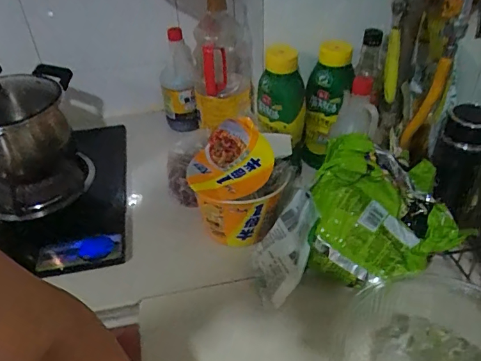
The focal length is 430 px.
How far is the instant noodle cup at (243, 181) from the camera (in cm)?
68.3
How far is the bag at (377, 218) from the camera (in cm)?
56.7
